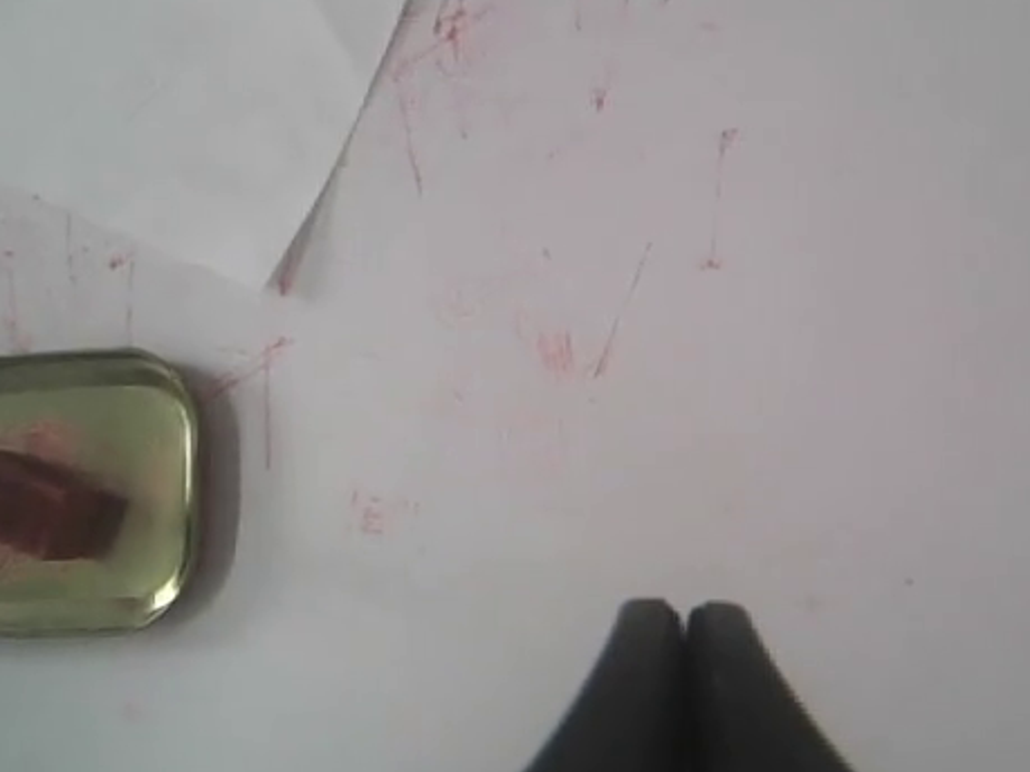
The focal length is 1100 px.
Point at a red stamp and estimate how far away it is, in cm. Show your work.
Pixel: (43, 508)
Opposite edges: (21, 552), (49, 460)
Size in the image = √((49 − 21)² + (552 − 460)²) = 96 px
Physical size ≈ 2.9 cm
Depth = focal length × physical size ÷ size in the image = 1100 × 2.9 ÷ 96 = 33.2 cm
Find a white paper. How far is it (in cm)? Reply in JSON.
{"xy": [160, 84], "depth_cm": 36.2}
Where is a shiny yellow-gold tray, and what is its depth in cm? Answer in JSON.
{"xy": [169, 476], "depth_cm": 33.4}
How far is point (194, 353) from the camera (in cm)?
34.1
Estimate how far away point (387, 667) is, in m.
0.310
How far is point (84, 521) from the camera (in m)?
0.336
